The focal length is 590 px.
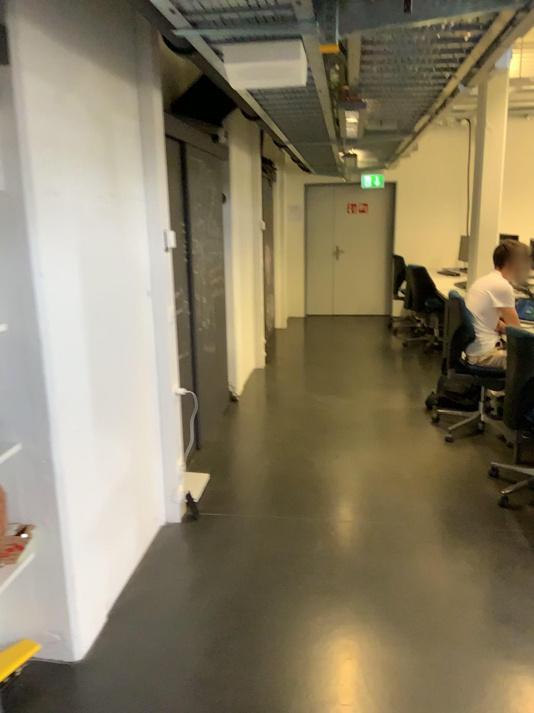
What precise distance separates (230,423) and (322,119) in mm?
2325

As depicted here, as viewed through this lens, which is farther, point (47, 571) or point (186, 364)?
point (186, 364)

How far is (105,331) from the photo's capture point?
7.79ft

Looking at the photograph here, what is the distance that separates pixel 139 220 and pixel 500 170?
121 inches

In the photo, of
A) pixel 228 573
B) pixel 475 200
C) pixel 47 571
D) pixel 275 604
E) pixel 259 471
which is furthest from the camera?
pixel 475 200

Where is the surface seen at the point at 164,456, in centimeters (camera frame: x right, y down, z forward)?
(-51, 54, 295)

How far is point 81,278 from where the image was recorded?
213 centimetres

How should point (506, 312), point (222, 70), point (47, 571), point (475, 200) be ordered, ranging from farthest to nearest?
point (475, 200), point (506, 312), point (47, 571), point (222, 70)

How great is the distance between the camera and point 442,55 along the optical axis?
2230mm

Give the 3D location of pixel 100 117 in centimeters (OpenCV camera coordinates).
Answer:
(-64, -89, 228)

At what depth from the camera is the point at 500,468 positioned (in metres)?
3.51

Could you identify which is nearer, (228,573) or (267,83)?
(267,83)

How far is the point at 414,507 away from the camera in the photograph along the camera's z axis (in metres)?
3.24

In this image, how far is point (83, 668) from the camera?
2.14 m

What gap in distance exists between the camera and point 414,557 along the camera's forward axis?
109 inches

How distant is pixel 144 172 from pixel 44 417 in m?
1.32

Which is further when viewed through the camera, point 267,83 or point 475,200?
point 475,200

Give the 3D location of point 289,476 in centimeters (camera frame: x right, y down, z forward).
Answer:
(14, 79, 367)

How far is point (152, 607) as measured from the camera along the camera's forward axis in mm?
2467

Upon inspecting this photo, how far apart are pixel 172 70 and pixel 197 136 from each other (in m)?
0.68

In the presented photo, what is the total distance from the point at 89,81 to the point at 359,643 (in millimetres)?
2312

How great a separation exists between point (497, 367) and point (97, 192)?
2954 millimetres

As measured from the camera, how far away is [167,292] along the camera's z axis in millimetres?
2934
